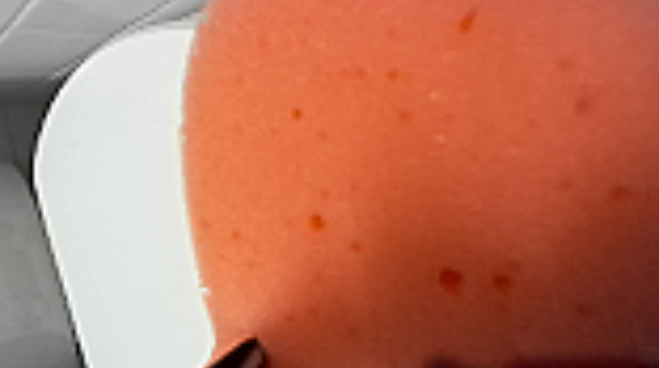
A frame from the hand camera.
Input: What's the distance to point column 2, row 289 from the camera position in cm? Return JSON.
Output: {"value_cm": 38.0}
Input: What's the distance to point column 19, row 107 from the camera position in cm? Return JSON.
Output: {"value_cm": 58.2}
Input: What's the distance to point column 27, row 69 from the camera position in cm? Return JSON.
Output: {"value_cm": 41.1}
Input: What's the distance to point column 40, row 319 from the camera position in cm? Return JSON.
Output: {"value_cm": 39.5}
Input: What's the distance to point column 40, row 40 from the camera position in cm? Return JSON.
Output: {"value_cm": 33.0}
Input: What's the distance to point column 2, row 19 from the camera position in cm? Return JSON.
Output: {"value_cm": 27.9}
